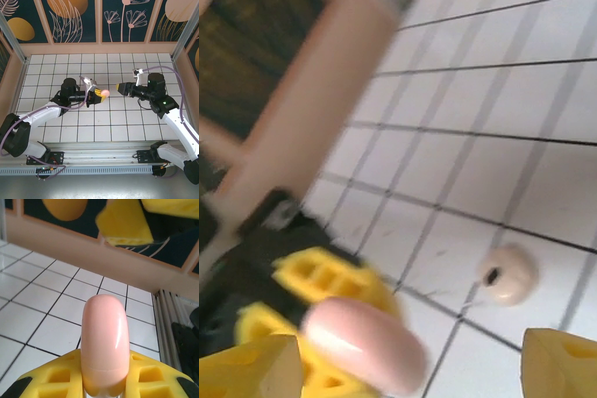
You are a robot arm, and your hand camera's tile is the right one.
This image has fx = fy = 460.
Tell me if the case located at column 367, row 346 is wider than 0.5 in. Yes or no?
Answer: yes
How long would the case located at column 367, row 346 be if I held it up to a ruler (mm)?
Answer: about 47 mm
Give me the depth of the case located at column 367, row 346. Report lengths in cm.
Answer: about 15.2 cm
